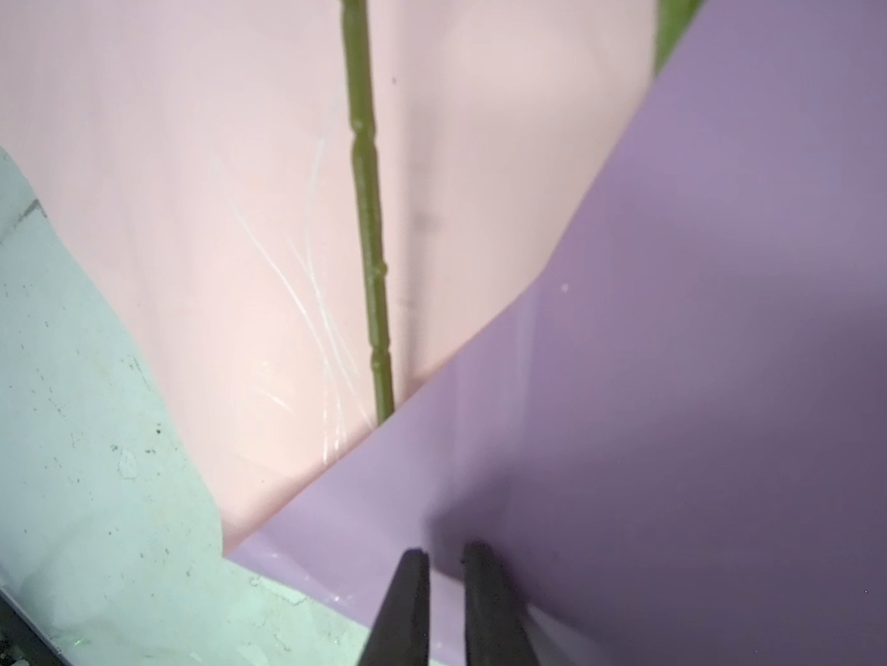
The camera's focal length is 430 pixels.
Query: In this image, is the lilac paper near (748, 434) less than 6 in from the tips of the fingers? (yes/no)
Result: Yes.
